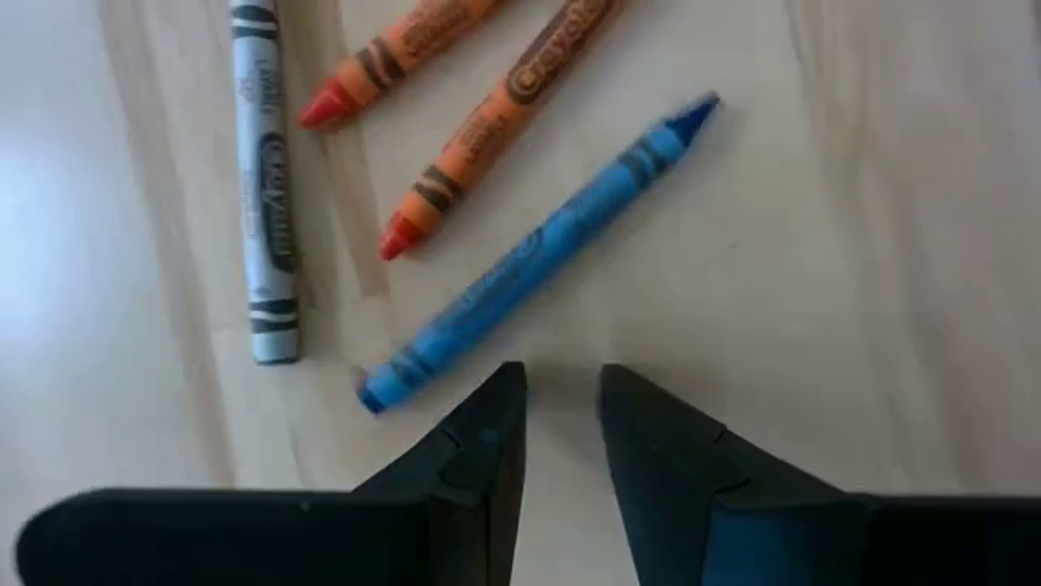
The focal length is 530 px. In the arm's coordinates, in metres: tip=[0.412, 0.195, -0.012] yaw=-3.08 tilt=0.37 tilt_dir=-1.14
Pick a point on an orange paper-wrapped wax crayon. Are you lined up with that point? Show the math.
Orange paper-wrapped wax crayon: pixel (500, 119)
Going straight down, the gripper lands at: (572, 389)
Offset right in the picture ≈ -0.014 m
Offset up in the picture ≈ 0.055 m
Picture right, in the arm's axes = (cos(yaw), sin(yaw)) = (cos(-3.08), sin(-3.08)) = (-0.998, -0.062)
Picture up, in the arm's axes = (-sin(yaw), cos(yaw)) = (0.062, -0.998)
Move = offset right × picture right + offset up × picture up = -0.014 × (-0.998, -0.062) + 0.055 × (0.062, -0.998) = (0.017, -0.054) m
Target = tip + move = (0.412, 0.195) + (0.017, -0.054) = (0.429, 0.141) m
Length of the move = √(0.017² + (-0.054)²) = 0.057 m
Lined up (within 0.02 m)? 0.057 ≥ 0.02, so no
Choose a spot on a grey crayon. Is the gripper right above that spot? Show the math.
Grey crayon: pixel (272, 225)
Going straight down, the gripper lands at: (572, 389)
Offset right in the picture ≈ -0.062 m
Offset up in the picture ≈ 0.035 m
Picture right, in the arm's axes = (cos(yaw), sin(yaw)) = (cos(-3.08), sin(-3.08)) = (-0.998, -0.062)
Picture up, in the arm's axes = (-sin(yaw), cos(yaw)) = (0.062, -0.998)
Move = offset right × picture right + offset up × picture up = -0.062 × (-0.998, -0.062) + 0.035 × (0.062, -0.998) = (0.064, -0.031) m
Target = tip + move = (0.412, 0.195) + (0.064, -0.031) = (0.476, 0.164) m
Length of the move = √(0.064² + (-0.031)²) = 0.071 m
Lined up (within 0.02 m)? 0.071 ≥ 0.02, so no
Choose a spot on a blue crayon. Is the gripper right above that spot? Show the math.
Blue crayon: pixel (529, 266)
Going straight down, the gripper lands at: (572, 389)
Offset right in the picture ≈ -0.008 m
Offset up in the picture ≈ 0.026 m
Picture right, in the arm's axes = (cos(yaw), sin(yaw)) = (cos(-3.08), sin(-3.08)) = (-0.998, -0.062)
Picture up, in the arm's axes = (-sin(yaw), cos(yaw)) = (0.062, -0.998)
Move = offset right × picture right + offset up × picture up = -0.008 × (-0.998, -0.062) + 0.026 × (0.062, -0.998) = (0.010, -0.025) m
Target = tip + move = (0.412, 0.195) + (0.010, -0.025) = (0.422, 0.170) m
Length of the move = √(0.010² + (-0.025)²) = 0.027 m
Lined up (within 0.02 m)? 0.027 ≥ 0.02, so no
